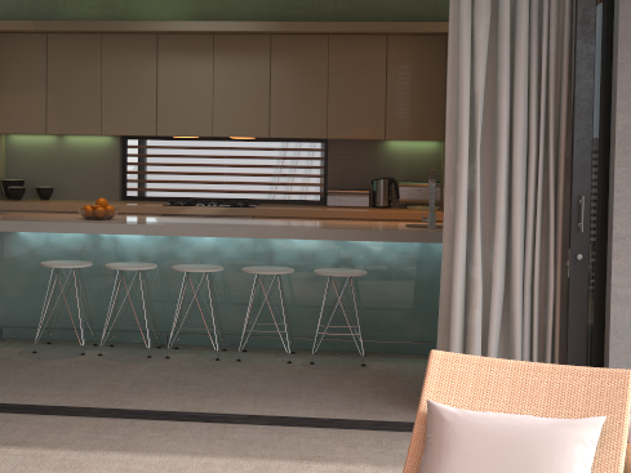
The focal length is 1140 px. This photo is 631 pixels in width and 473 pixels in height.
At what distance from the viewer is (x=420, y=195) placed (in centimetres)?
1056

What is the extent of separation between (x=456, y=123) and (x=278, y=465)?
2138 millimetres

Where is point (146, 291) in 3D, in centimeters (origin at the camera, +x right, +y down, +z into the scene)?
(-126, 41, 842)

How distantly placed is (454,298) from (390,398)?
906mm

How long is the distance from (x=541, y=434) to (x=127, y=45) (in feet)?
24.5

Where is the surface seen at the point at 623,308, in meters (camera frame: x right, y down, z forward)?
(1.55, 0.36, 5.92)

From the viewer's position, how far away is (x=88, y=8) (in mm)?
10744

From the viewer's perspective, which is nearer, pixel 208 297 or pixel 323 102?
pixel 208 297

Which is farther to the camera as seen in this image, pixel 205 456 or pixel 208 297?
pixel 208 297

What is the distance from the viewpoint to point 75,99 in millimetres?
10438

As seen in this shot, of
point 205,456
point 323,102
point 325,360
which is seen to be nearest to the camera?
point 205,456

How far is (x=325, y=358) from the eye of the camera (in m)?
8.06

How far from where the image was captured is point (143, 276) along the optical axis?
8.09 meters

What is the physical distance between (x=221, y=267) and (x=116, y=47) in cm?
327

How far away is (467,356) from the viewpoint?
13.5ft

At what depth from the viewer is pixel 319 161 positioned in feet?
35.8

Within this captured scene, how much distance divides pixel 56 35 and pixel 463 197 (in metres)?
5.48

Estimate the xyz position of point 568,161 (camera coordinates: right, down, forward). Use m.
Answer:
(1.38, -0.41, 6.35)

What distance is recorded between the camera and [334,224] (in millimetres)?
8521

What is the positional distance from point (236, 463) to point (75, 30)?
5.76 metres

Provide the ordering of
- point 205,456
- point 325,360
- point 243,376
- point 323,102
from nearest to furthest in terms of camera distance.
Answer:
1. point 205,456
2. point 243,376
3. point 325,360
4. point 323,102

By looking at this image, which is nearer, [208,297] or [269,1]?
[208,297]

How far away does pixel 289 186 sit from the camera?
35.9 ft
